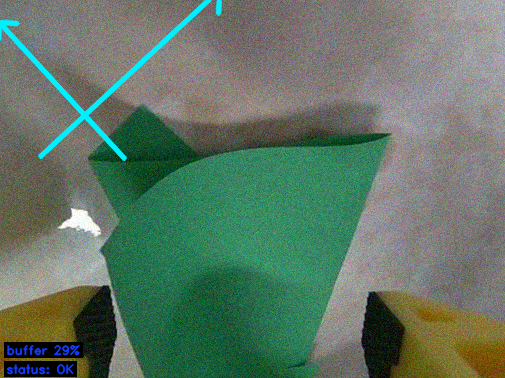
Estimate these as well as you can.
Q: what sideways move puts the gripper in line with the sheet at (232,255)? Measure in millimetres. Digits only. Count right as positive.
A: -2
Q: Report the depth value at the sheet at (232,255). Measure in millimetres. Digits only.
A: 127
